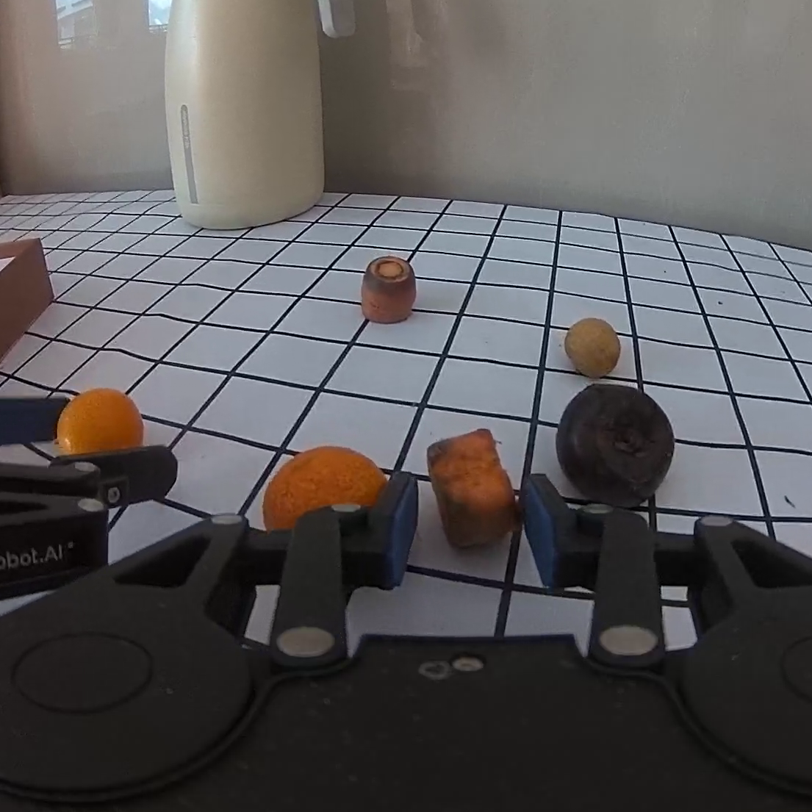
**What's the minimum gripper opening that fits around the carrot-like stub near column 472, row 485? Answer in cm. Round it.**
2

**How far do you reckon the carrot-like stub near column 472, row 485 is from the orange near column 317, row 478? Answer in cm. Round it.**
4

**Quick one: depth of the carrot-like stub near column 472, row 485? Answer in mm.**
154

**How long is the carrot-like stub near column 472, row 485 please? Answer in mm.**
33

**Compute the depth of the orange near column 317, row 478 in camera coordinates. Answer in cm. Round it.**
15

